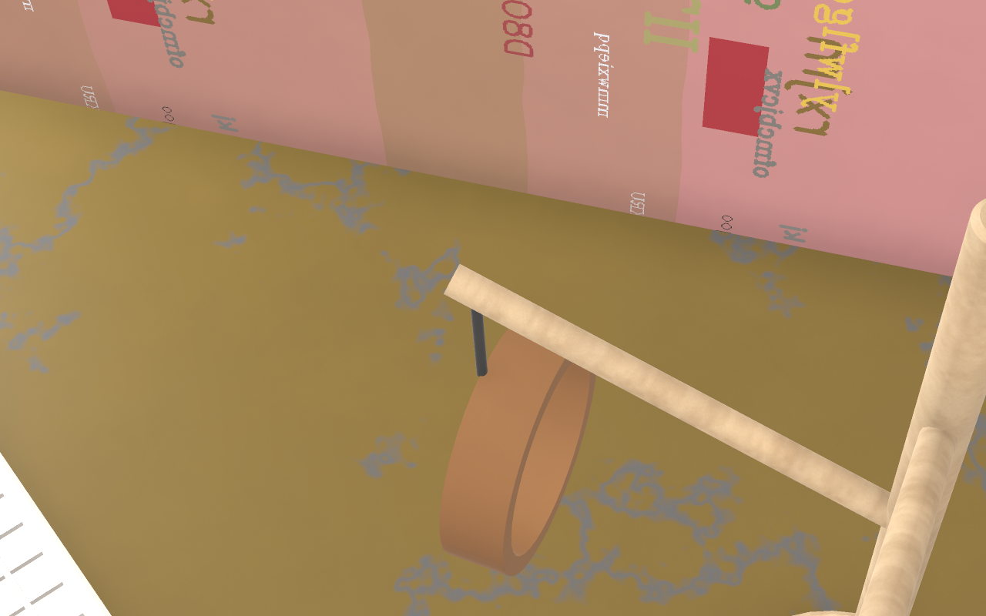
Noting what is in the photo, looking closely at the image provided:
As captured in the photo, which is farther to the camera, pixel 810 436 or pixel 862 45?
pixel 810 436

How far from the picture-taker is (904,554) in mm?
437

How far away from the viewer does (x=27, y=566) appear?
76.3cm

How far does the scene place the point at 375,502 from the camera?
79.1cm

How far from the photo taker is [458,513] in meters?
0.59

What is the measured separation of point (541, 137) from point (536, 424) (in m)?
0.30

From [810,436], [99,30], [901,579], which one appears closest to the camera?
[901,579]

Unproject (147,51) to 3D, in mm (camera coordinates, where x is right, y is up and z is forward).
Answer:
(-179, 133, 890)

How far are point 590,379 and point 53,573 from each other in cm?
27.3

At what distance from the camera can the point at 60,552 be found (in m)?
0.77

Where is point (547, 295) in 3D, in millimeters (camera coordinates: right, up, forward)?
(27, 6, 856)

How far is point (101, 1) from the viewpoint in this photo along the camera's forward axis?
86.9 cm

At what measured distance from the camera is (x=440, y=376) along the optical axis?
32.68 inches

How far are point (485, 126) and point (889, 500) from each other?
1.230 ft

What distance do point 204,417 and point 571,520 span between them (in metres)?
0.18

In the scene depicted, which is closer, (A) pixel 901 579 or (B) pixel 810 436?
(A) pixel 901 579

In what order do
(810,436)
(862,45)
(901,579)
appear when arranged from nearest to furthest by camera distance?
(901,579)
(862,45)
(810,436)

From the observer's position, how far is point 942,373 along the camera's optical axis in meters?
0.47

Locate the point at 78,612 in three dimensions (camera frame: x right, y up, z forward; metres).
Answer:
(-0.180, -0.132, 0.745)

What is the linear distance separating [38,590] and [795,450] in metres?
0.37

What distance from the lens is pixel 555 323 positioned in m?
0.55

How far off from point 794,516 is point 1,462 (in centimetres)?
36.5
